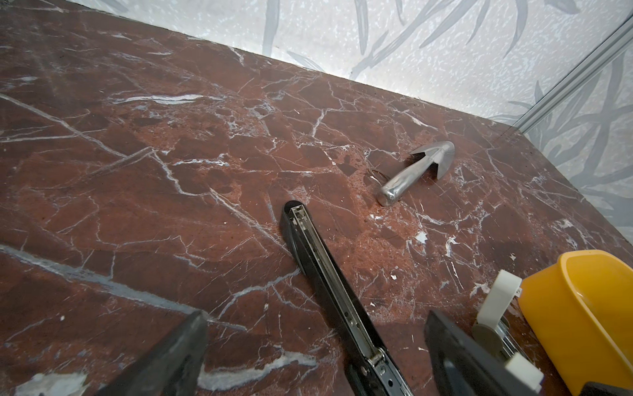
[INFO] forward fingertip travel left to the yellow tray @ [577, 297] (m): 0.086
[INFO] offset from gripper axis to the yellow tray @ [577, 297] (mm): right by 254; down by 89
